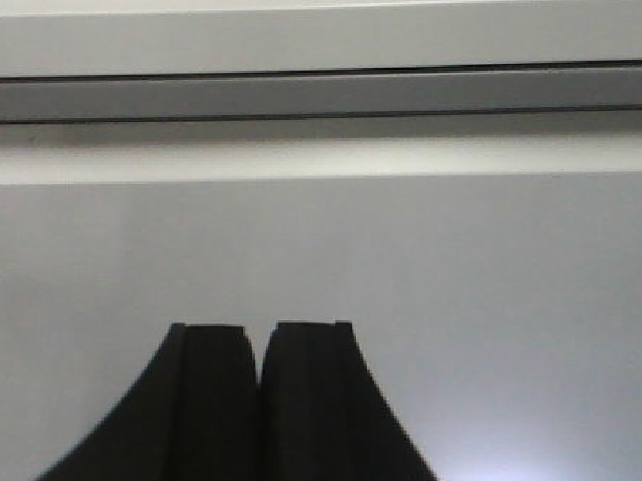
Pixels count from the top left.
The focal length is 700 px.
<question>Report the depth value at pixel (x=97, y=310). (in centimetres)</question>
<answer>Estimated at 33.2 centimetres.</answer>
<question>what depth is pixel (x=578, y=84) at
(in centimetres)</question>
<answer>It's about 26.7 centimetres away.</answer>
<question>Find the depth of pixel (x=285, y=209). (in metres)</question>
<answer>I'd say 0.300 metres.</answer>
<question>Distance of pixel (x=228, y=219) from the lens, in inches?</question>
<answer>Depth: 11.8 inches.</answer>
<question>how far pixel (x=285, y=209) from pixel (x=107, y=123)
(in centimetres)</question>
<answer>I get 8.3 centimetres.</answer>
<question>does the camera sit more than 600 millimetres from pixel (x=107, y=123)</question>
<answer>No</answer>
